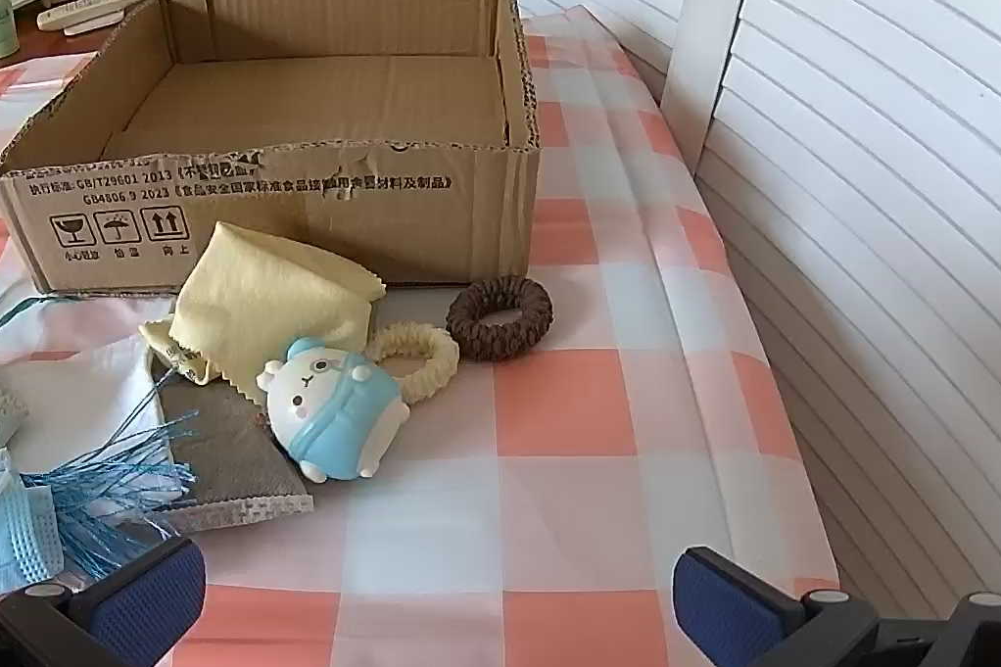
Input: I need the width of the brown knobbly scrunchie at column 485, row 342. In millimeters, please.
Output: 47 millimeters
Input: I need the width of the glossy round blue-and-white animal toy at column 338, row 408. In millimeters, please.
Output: 46 millimeters
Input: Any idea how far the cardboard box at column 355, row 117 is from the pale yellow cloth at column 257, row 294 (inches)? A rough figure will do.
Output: 7 inches
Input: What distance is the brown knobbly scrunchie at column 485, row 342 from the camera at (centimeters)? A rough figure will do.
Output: 31 centimeters
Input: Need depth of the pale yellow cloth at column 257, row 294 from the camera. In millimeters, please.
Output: 287 millimeters
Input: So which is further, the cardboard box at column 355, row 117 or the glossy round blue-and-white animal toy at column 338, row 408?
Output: the cardboard box
